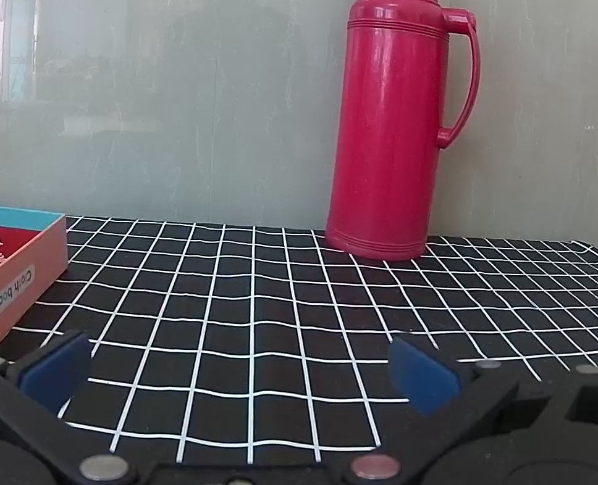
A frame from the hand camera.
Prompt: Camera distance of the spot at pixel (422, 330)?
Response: It's roughly 0.392 m from the lens.

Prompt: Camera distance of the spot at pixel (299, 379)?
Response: It's roughly 0.309 m from the lens.

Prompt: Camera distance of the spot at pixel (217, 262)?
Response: It's roughly 0.483 m from the lens.

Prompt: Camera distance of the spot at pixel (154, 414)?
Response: It's roughly 0.254 m from the lens.

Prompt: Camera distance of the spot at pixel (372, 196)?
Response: It's roughly 0.529 m from the lens.

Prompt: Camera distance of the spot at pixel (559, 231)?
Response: It's roughly 0.694 m from the lens.

